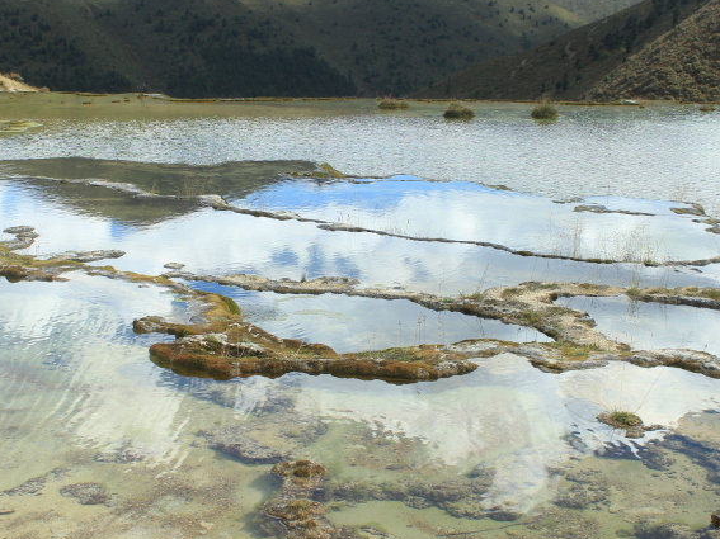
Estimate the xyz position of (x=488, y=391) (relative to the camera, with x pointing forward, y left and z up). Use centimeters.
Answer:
(796, -135, -128)

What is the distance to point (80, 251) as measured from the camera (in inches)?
531

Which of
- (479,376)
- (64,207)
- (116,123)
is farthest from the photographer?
(116,123)

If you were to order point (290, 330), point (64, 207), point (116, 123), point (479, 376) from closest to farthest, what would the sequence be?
point (479, 376), point (290, 330), point (64, 207), point (116, 123)

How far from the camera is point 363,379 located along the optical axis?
828cm

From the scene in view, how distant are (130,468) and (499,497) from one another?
3057 millimetres

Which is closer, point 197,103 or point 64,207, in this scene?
point 64,207

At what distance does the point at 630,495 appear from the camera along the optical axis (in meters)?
5.99

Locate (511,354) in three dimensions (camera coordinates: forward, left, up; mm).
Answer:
(8917, -1782, -1001)

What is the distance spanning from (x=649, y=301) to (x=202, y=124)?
3297 centimetres

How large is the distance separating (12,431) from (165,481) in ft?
6.02

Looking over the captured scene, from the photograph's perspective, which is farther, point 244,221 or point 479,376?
point 244,221

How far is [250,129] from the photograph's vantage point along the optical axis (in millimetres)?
37429

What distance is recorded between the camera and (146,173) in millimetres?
22870

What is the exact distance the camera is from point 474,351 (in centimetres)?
891

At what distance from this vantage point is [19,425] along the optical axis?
6.98 meters

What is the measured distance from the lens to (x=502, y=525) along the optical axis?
220 inches

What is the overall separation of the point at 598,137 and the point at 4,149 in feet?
82.7

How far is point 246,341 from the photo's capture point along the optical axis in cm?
898

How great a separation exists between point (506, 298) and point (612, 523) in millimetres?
5497

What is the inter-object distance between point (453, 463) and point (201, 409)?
262 cm

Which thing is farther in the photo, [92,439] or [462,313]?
[462,313]

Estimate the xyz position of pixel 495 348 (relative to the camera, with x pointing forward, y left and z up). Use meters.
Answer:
(9.07, -1.63, -0.94)
